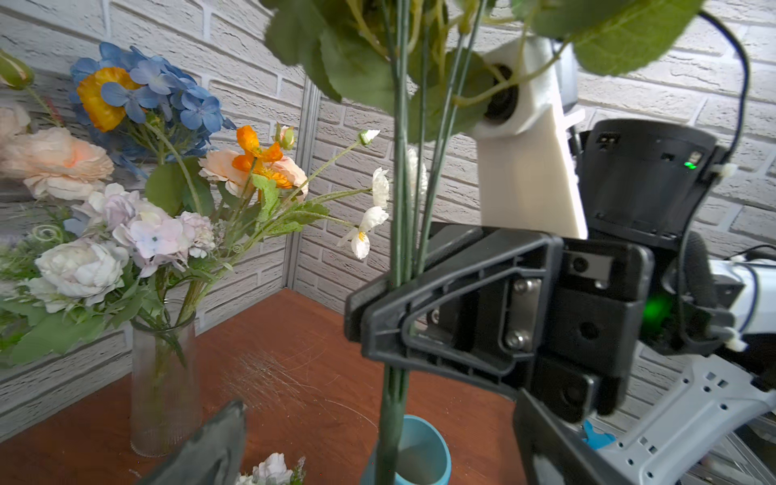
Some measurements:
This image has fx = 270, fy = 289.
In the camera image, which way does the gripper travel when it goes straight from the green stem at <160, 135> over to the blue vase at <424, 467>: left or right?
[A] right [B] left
A
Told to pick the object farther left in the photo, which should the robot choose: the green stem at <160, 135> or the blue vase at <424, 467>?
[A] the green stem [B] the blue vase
A
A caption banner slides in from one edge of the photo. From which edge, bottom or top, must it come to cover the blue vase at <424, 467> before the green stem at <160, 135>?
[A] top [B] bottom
B
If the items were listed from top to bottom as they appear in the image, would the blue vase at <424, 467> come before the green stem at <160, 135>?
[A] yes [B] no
B
